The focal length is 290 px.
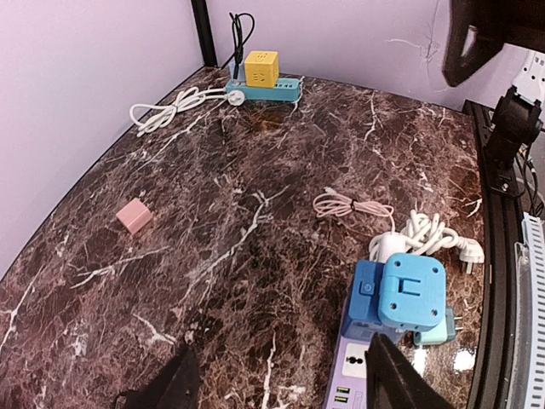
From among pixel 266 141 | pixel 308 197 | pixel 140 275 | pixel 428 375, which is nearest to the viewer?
pixel 428 375

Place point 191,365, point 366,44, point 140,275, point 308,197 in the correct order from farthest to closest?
point 366,44, point 308,197, point 140,275, point 191,365

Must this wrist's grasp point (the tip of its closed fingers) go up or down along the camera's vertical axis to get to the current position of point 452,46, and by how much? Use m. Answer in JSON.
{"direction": "up", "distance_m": 0.143}

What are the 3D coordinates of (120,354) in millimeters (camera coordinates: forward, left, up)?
(294, 176, -181)

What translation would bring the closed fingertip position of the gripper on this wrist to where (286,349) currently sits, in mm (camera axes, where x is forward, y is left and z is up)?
(198, -20, -102)

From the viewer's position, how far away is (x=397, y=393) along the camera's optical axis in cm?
6.6

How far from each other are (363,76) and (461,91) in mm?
258

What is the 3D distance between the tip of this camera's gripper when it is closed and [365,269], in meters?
0.18

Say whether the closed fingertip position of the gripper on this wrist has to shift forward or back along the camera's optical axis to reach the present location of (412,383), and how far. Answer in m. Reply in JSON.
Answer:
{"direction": "back", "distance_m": 0.029}

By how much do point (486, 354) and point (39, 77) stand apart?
794 millimetres

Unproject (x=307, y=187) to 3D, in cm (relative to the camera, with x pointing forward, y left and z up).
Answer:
(43.5, -6.3, 2.8)

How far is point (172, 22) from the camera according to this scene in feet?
2.06

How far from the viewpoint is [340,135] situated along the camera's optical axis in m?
0.51

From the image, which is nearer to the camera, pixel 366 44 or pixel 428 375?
pixel 428 375

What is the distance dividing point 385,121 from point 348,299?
1.312ft

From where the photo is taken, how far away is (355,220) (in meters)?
0.39

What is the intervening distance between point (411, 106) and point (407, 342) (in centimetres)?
48.6

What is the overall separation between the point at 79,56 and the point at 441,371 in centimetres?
76.1

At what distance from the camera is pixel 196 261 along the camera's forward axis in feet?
1.22

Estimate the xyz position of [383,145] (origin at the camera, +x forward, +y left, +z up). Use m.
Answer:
(0.482, -0.209, 0.107)

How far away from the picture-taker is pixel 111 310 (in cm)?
33.1

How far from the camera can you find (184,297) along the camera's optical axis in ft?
1.11

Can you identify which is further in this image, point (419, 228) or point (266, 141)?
point (266, 141)

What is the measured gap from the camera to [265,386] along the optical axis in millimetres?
266

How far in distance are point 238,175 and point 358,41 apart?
460 millimetres

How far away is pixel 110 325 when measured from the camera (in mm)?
317
